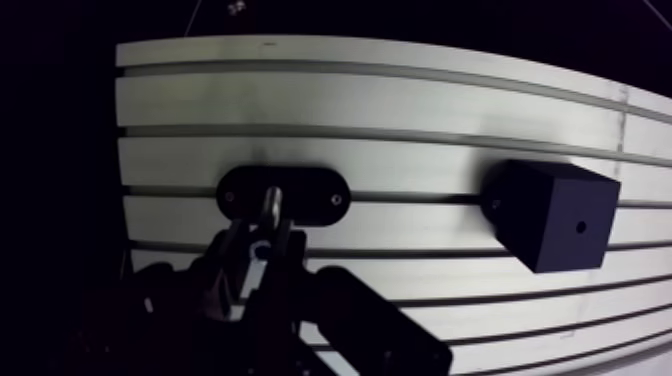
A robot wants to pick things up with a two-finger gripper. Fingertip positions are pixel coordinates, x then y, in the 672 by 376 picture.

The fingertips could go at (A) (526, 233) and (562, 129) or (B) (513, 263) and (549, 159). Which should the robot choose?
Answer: B

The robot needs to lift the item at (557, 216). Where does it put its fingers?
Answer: [[515, 264], [550, 159]]

